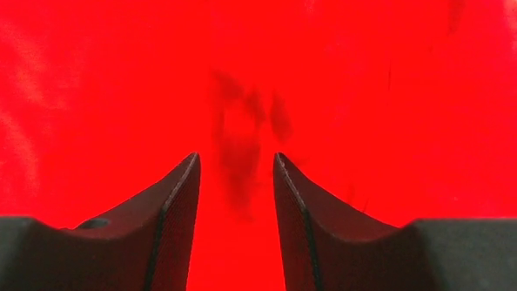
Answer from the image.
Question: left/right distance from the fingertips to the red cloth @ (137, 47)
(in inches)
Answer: 2.1in to the left or so.

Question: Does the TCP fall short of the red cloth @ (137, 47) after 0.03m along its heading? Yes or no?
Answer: yes

